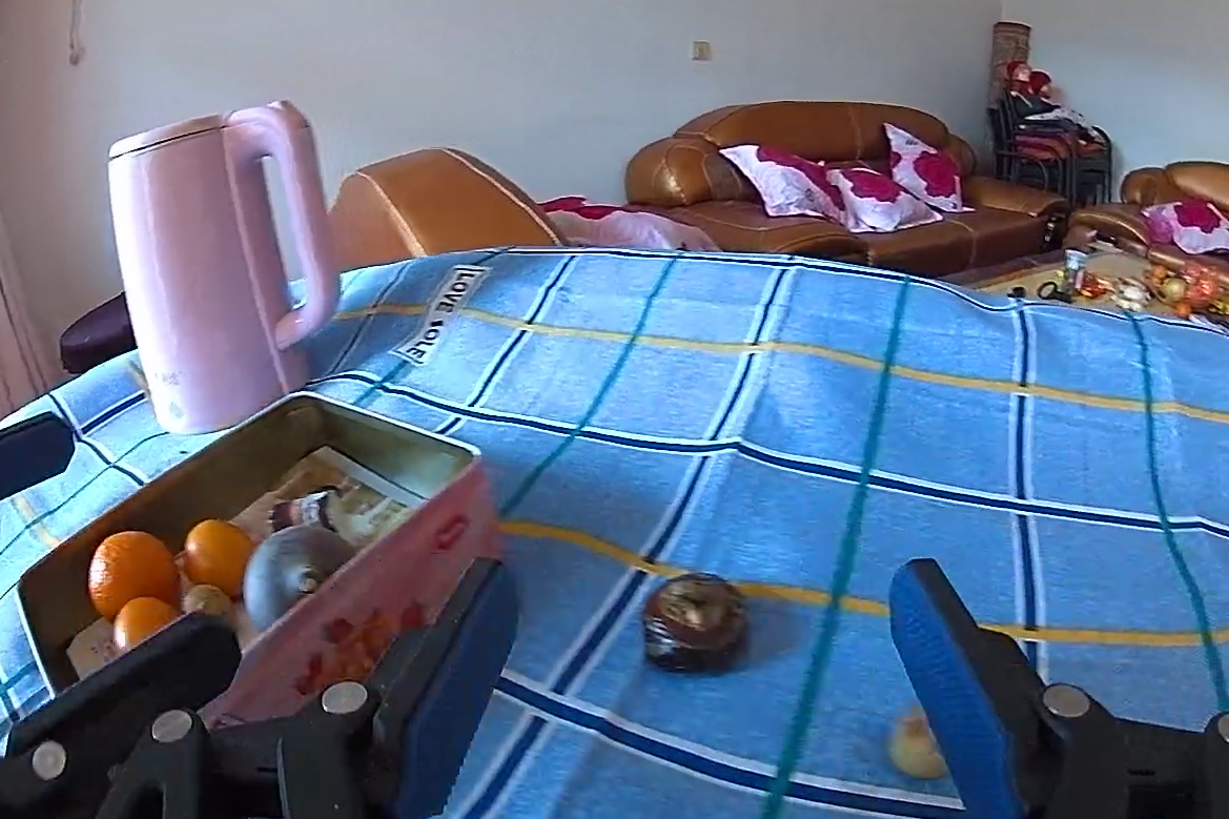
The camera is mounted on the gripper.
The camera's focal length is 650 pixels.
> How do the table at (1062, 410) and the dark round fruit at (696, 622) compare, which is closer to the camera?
dark round fruit
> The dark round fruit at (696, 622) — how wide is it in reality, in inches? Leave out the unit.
1.4
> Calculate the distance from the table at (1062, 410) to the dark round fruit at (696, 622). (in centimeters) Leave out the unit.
23.4
